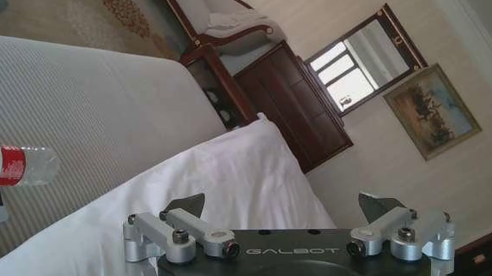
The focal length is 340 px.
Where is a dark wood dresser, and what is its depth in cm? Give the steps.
Pixel: (282, 90)
Endpoints: (260, 58), (329, 157)
Apparent size = sqrt((329 - 260)^2 + (157 - 58)^2) = 121 px
Real size ≈ 112.4 cm
Distance = focal length * real size / apparent size = 340 * 112.4 / 121 = 315.8 cm
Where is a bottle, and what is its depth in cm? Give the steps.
Pixel: (14, 165)
Endpoints: (24, 146), (24, 185)
Apparent size = 185 - 146 = 39 px
Real size ≈ 5.9 cm
Distance = focal length * real size / apparent size = 340 * 5.9 / 39 = 51.4 cm
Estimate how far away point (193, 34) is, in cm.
293.7
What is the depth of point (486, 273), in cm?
320.7
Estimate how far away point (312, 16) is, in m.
3.490
